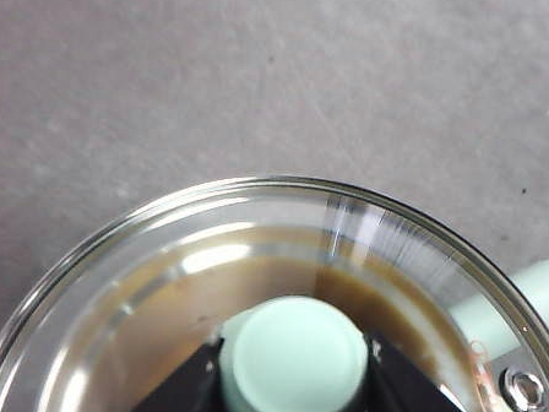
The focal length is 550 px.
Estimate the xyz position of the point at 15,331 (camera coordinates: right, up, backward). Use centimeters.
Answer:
(-6.8, -3.3, -15.0)

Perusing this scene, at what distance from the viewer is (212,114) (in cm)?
45.9

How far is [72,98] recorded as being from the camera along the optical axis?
45.6 centimetres

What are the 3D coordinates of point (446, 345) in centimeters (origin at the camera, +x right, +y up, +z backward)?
(5.1, -4.1, -16.2)

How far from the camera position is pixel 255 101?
471 millimetres

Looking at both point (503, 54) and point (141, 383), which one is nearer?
point (141, 383)

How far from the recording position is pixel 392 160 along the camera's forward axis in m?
0.446

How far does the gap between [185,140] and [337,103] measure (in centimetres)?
13.4

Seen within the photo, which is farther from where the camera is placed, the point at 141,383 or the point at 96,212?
the point at 96,212

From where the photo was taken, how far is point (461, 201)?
0.427m

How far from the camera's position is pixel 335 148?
44.8 cm

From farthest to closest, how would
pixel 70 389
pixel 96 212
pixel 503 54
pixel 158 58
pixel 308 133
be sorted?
pixel 503 54
pixel 158 58
pixel 308 133
pixel 96 212
pixel 70 389

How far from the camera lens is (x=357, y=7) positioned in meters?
0.554

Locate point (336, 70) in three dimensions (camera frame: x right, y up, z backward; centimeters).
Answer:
(5.6, 12.2, -50.1)

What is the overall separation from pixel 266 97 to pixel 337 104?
6.1 cm

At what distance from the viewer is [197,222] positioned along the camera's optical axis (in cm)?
17.5

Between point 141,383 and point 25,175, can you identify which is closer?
point 141,383

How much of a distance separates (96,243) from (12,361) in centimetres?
3.8

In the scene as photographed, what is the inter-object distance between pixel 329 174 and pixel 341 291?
26.2cm

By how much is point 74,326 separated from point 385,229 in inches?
3.83

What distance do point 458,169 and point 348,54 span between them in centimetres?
15.3

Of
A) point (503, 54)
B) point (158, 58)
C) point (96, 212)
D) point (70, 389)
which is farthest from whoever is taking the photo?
point (503, 54)

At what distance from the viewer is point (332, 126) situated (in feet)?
1.513
